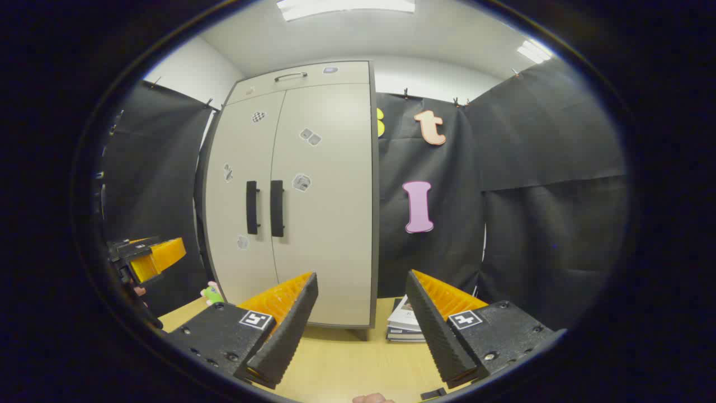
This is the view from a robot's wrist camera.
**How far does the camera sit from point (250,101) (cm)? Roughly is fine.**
Looks like 41cm.

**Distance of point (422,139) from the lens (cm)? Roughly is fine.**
94cm, roughly.

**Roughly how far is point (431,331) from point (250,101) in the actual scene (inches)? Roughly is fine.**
My estimate is 28in.

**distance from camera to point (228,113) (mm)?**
Close to 392mm.

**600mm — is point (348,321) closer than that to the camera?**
yes

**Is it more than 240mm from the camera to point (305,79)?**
yes

